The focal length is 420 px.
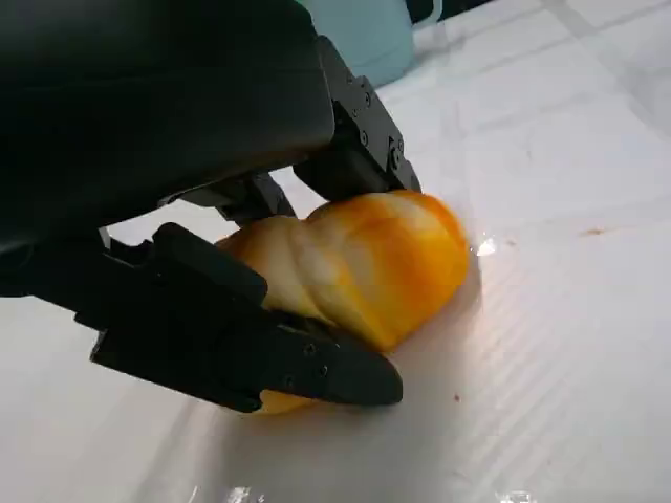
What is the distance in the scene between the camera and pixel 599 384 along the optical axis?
4.09 inches

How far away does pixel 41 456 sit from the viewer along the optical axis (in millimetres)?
184

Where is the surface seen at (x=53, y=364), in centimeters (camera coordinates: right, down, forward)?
(-17.0, 6.6, 24.3)

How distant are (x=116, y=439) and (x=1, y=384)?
0.477ft

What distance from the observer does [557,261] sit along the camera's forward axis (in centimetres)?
13.7

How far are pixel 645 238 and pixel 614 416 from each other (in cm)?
6.1

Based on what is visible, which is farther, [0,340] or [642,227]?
[0,340]

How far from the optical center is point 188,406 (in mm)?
165

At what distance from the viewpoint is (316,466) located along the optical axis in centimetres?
12.2

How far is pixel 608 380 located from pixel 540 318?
0.085ft

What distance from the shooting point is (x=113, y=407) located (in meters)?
0.187

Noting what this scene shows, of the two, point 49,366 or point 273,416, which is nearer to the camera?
point 273,416

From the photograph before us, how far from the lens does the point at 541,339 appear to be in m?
0.120

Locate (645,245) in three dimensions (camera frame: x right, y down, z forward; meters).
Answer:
(0.094, -0.002, 0.126)

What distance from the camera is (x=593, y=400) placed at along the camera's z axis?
0.102m

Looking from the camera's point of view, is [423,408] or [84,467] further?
[84,467]

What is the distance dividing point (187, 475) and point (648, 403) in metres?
0.139

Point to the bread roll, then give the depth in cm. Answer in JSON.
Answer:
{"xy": [368, 258], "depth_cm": 12.3}
